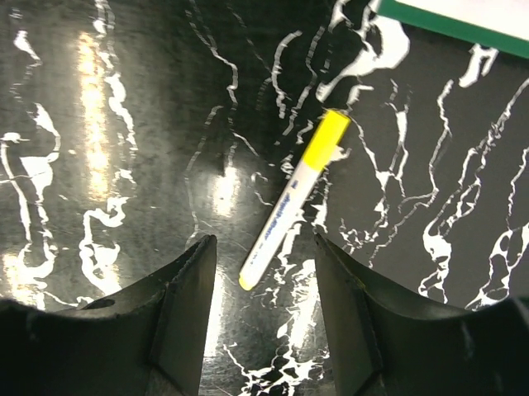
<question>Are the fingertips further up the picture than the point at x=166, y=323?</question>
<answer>yes</answer>
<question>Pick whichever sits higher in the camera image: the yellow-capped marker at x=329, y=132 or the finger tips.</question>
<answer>the yellow-capped marker at x=329, y=132</answer>
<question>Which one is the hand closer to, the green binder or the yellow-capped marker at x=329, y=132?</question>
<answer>the yellow-capped marker</answer>
